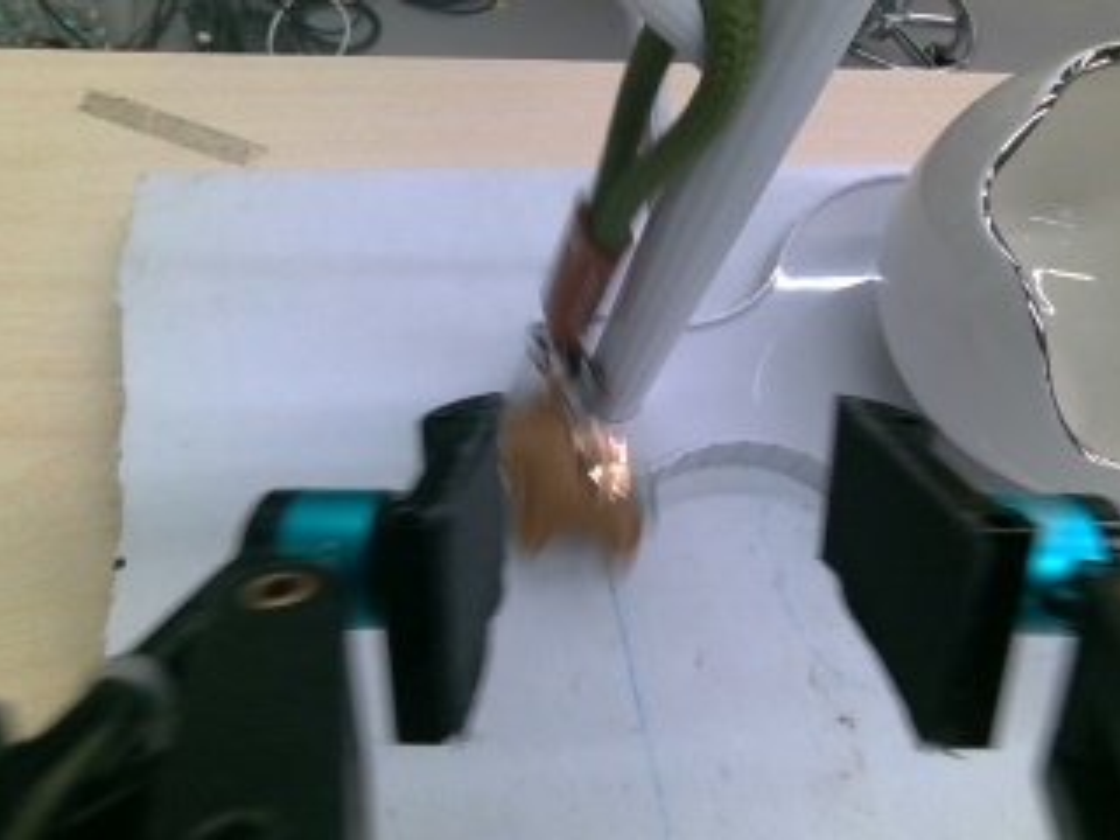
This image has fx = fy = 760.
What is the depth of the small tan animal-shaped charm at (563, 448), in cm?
22.2
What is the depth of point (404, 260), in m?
0.26
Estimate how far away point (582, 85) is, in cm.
34.0
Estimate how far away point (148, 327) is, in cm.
23.1
